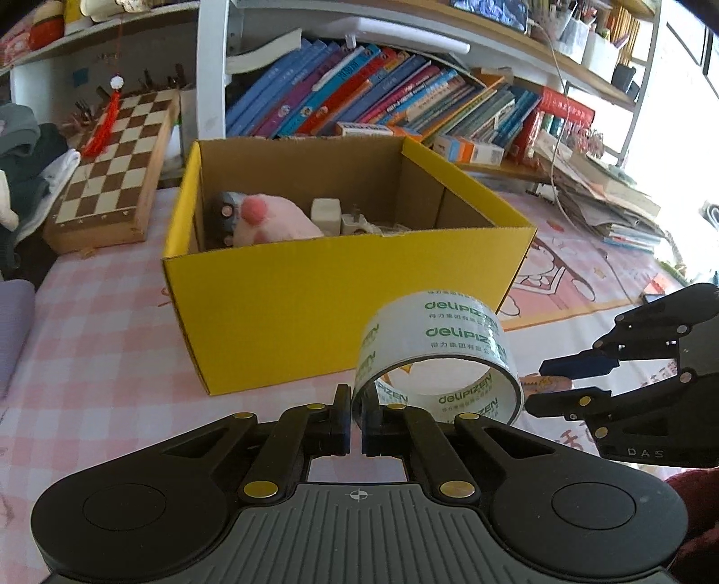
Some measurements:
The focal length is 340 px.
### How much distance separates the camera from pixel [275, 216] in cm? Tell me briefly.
25.8 centimeters.

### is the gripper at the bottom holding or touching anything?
Yes, its fingertips are at the near edge of a roll of tape and appear to be gripping it.

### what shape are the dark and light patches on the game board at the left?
They are squares laid out in a checkered grid.

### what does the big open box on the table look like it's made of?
Cardboard

